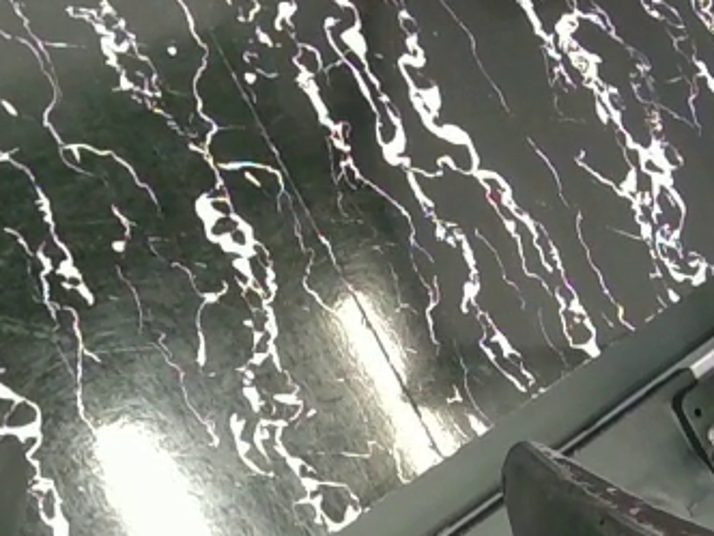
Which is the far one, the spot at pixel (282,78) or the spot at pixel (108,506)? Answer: the spot at pixel (282,78)
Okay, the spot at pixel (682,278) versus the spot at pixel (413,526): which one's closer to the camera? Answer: the spot at pixel (413,526)
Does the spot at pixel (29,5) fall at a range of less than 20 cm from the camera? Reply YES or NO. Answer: NO
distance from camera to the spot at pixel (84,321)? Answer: ~43.3 cm
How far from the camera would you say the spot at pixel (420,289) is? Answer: ~52.5 cm
